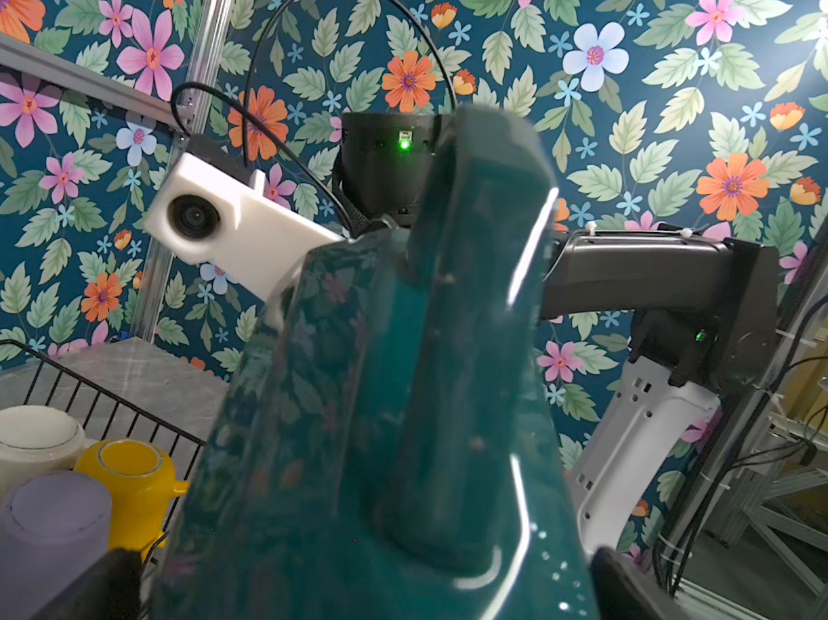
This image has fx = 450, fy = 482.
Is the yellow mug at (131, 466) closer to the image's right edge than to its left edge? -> no
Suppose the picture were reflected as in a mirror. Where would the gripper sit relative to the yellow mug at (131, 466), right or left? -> left
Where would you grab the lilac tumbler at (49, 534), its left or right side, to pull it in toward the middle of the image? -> right
